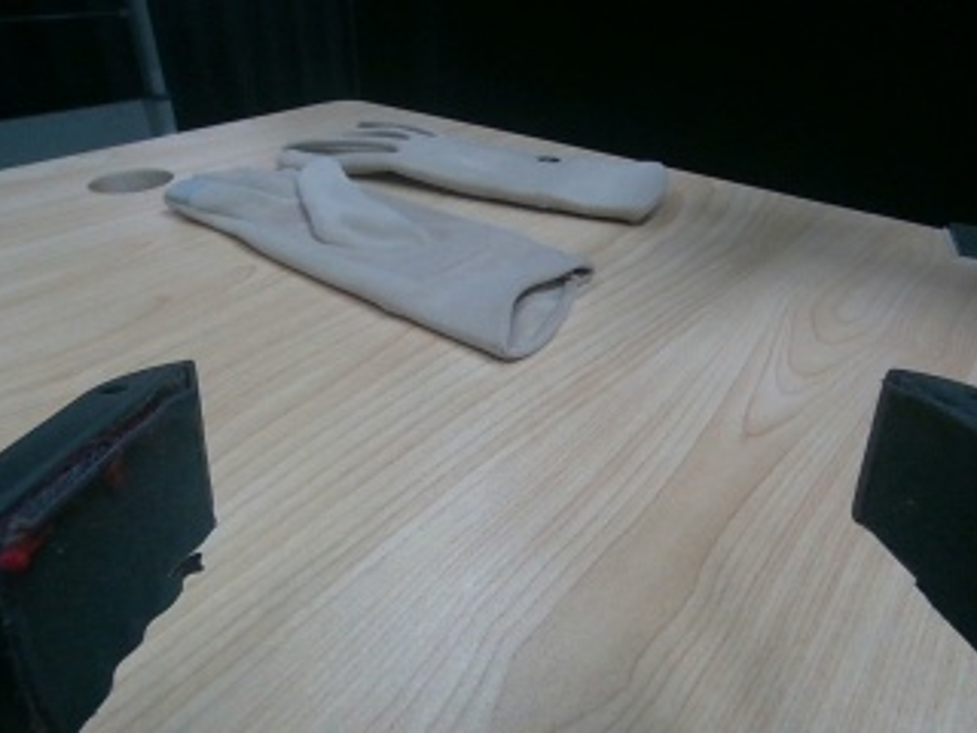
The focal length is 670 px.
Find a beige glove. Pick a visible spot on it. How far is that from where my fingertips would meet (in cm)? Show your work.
Where the fingertips would meet: pixel (526, 411), depth ≈ 11.4 cm
Beige glove: pixel (593, 187), depth ≈ 37.4 cm
Ahead = object depth - fingertip depth = 37.4 - 11.4 = 26.0 cm
Right of the fingertips ≈ 6.0 cm
Down from the fingertips ≈ -10.9 cm
Total distance = √(ahead² + right² + down²) = √(26.0² + 6.0² + (-10.9)²) = 28.8 cm
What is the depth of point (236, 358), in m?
0.24
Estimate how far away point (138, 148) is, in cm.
47.6
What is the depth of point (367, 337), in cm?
25.7
